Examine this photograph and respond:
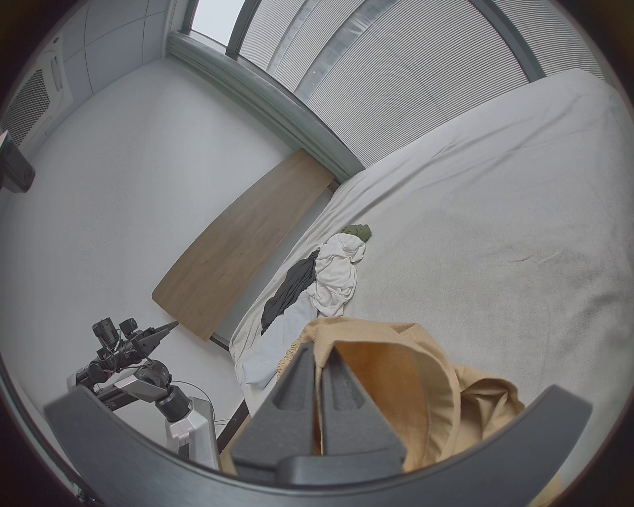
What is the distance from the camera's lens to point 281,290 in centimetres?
63.6

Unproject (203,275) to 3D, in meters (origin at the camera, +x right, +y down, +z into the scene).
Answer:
(-0.615, 0.114, 0.821)

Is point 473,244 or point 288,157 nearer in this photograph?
point 473,244

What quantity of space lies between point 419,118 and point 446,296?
1174mm

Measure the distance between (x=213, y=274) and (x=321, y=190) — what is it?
978 millimetres

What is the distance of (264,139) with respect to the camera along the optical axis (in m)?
1.229

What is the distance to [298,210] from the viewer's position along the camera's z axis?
1173 mm

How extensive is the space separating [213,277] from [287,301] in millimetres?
559

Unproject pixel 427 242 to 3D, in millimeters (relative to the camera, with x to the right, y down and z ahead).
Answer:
(223, -25, 308)

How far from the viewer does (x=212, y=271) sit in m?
0.848

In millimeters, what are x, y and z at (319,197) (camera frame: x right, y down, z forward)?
(20, -470, 1378)

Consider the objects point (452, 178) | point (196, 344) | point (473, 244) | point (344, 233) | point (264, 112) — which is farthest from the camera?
point (264, 112)

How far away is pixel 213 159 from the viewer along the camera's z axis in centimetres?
99.1

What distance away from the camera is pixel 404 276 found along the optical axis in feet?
1.000

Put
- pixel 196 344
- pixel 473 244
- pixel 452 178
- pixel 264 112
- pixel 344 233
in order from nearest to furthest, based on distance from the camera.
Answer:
1. pixel 473 244
2. pixel 452 178
3. pixel 344 233
4. pixel 196 344
5. pixel 264 112

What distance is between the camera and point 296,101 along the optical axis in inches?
41.73

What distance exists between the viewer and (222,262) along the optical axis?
2.894 ft

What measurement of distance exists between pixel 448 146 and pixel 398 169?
0.250 meters

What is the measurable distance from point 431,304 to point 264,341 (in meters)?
0.456

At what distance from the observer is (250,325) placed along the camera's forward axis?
0.716m

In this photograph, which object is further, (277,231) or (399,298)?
(277,231)

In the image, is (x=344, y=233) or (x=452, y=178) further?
(x=344, y=233)

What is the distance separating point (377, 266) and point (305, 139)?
1.243 m
